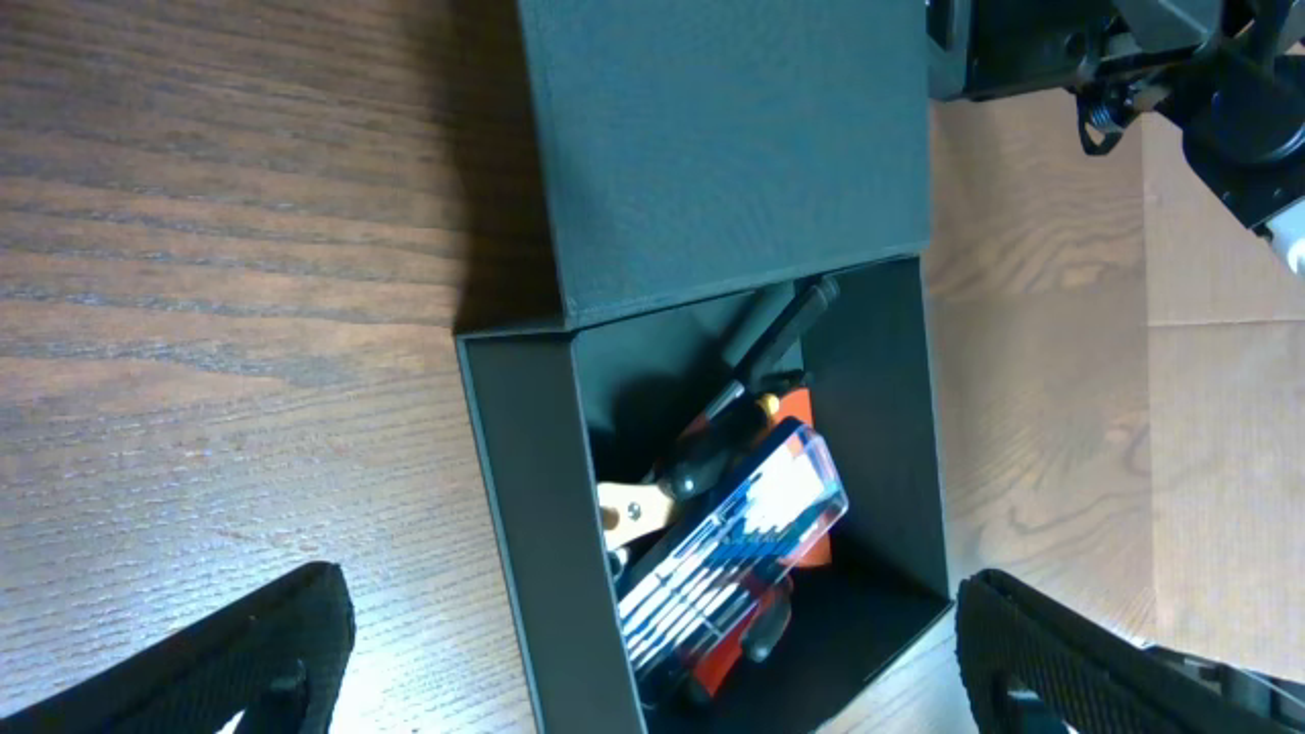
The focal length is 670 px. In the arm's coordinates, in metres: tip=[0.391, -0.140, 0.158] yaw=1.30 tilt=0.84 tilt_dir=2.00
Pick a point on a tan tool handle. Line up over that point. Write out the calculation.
Tan tool handle: at (637, 506)
Going straight down, the gripper lands at: (331, 478)
Gap right in the picture ≈ 0.101 m
Gap up in the picture ≈ -0.013 m
Picture right, in the arm's axes = (cos(yaw), sin(yaw)) = (cos(1.30), sin(1.30)) = (0.267, 0.964)
Picture up, in the arm's axes = (-sin(yaw), cos(yaw)) = (-0.964, 0.267)
Move = gap right · picture right + gap up · picture up = 0.101 · (0.267, 0.964) + (-0.013) · (-0.964, 0.267) = (0.039, 0.094) m
New position = tip + move = (0.391, -0.140) + (0.039, 0.094) = (0.430, -0.046) m
Distance to move = √(0.039² + 0.094²) = 0.102 m
Already lined up (within 0.02 m)? 0.102 ≥ 0.02, so no
